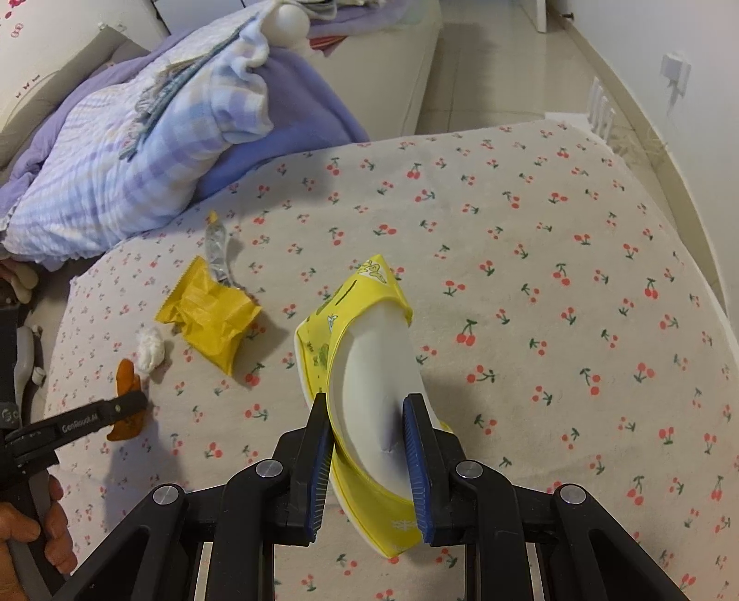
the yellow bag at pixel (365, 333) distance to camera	4 inches.
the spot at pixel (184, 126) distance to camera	10 inches.
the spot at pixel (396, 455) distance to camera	4 inches.
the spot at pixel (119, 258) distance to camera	15 inches.
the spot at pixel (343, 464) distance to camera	4 inches.
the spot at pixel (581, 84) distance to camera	35 inches.
